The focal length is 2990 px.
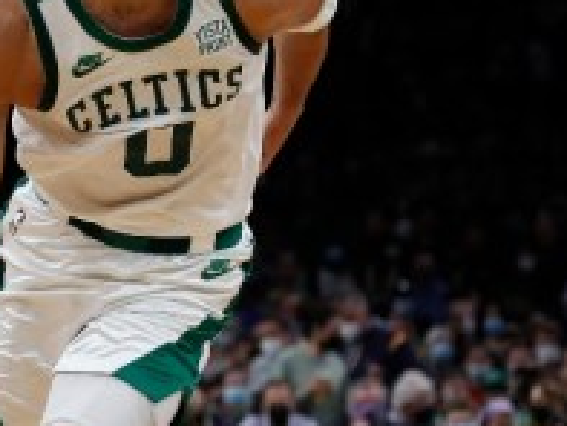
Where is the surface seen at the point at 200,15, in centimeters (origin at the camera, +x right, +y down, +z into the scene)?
(-19, -45, 686)

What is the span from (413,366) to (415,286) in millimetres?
4479

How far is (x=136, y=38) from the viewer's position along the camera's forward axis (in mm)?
6796

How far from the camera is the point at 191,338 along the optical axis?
6925 millimetres

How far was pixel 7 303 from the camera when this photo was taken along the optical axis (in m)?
7.05

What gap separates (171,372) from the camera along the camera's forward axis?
680 cm

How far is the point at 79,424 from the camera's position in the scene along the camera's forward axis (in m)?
6.57

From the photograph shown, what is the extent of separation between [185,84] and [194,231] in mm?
369

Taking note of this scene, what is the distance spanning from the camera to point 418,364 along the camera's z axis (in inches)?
759

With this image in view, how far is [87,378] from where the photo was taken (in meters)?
6.70

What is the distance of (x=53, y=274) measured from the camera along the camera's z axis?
22.9 feet

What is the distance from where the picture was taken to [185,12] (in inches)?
269

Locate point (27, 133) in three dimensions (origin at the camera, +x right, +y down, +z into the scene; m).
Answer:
(-0.60, -0.18, 6.95)

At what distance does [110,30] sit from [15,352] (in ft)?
2.68

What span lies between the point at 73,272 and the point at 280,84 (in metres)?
0.89

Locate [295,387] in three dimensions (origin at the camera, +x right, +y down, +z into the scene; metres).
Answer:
(0.07, 1.07, 18.35)

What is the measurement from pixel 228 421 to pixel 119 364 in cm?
1127

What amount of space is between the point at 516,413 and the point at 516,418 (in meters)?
0.22
